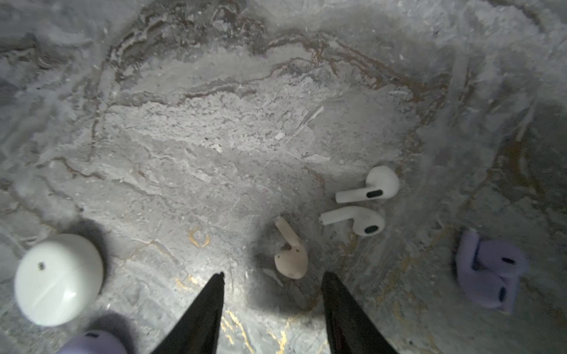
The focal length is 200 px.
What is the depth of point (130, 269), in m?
0.130
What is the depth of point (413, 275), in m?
0.106
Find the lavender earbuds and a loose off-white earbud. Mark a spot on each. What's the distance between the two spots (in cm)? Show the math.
Lavender earbuds: at (487, 269), depth ≈ 9.5 cm
Loose off-white earbud: at (291, 257), depth ≈ 10.5 cm
Offset in the image plane ≈ 9.4 cm
Depth offset = 10.5 - 9.5 = 1.0 cm
Total distance = √(offset in the image plane² + depth offset²) = √(9.4² + 1.0²) = 9.5 cm
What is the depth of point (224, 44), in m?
0.132
